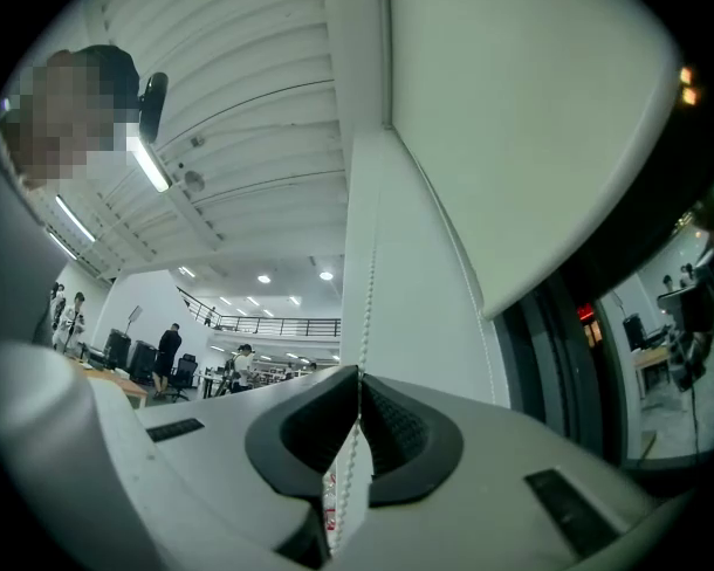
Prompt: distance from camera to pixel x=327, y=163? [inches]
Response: From where the picture was taken, pixel x=327, y=163 is about 47 in away.

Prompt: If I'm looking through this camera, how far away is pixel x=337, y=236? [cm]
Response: From the lens, pixel x=337, y=236 is about 176 cm away.

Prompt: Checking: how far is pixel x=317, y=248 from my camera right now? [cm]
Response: In camera coordinates, pixel x=317, y=248 has a depth of 176 cm.

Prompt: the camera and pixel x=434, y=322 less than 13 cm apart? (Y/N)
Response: N.

